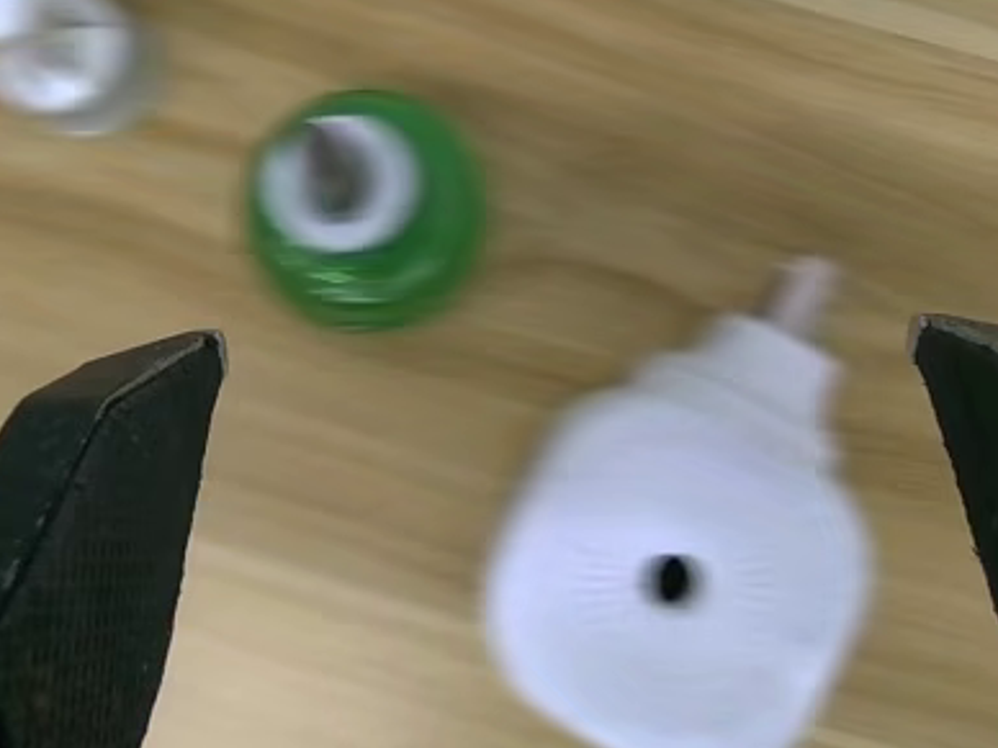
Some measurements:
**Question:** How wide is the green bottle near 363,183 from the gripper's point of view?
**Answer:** 43 mm

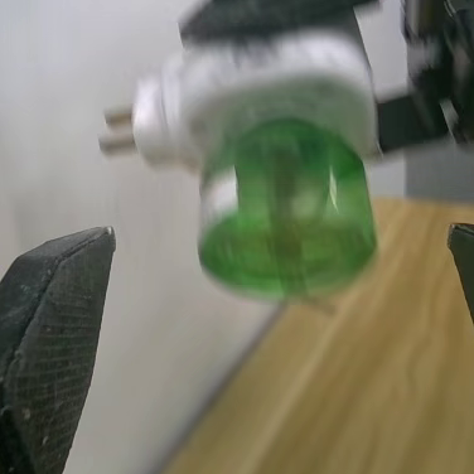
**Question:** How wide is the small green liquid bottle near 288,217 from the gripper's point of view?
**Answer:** 41 mm

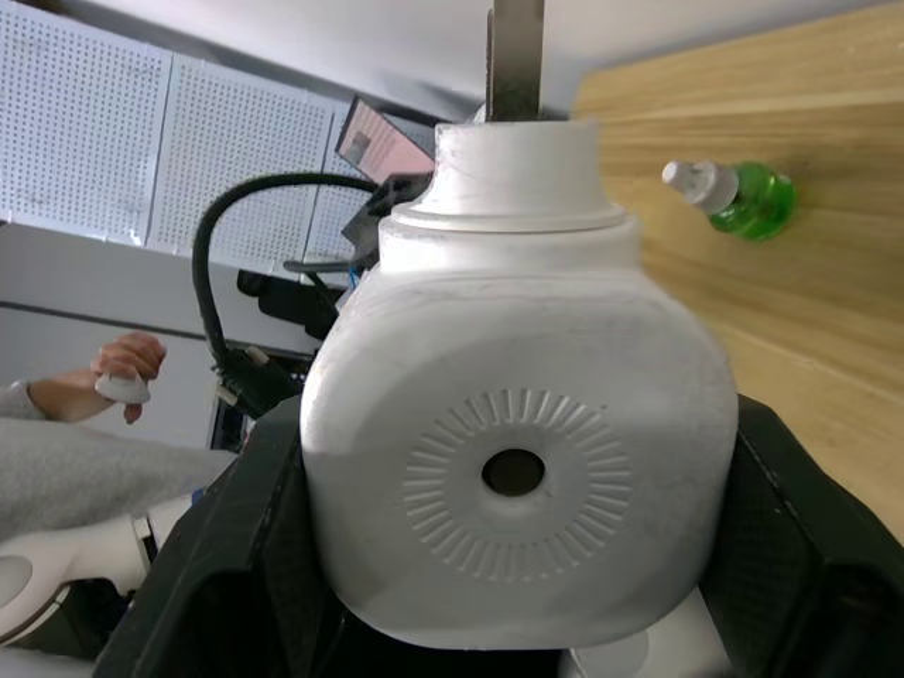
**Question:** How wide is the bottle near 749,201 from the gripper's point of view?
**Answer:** 40 mm

